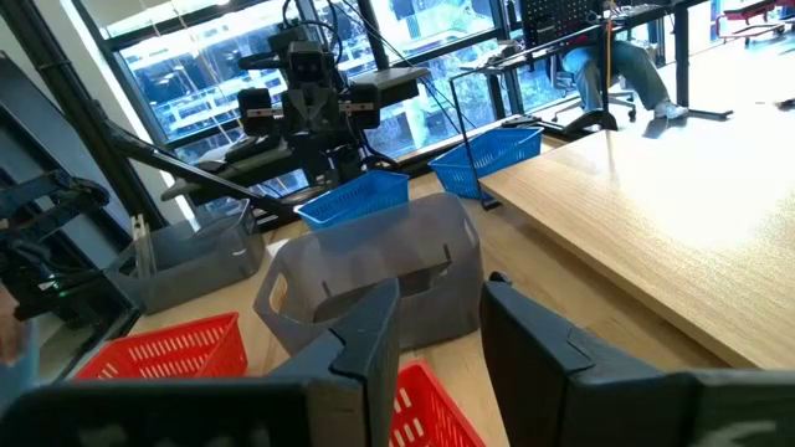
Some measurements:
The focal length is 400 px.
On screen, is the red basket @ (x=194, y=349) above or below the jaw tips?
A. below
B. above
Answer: A
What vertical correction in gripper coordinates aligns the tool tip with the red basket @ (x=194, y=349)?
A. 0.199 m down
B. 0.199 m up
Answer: A
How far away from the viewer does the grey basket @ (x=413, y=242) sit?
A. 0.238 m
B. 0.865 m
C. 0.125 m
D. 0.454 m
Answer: D
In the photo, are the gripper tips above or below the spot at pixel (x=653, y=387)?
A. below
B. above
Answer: B
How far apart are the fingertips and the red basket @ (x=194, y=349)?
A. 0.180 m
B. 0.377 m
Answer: B
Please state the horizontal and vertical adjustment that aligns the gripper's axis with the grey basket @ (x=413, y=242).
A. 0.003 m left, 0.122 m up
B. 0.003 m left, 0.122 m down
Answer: B
